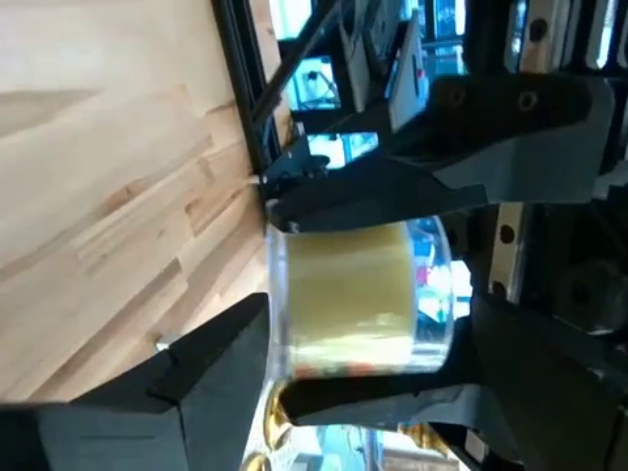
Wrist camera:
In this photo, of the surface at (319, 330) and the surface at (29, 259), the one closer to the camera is the surface at (319, 330).
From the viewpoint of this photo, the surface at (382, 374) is 11.7 cm away.
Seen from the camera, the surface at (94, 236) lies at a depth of 40.3 cm.
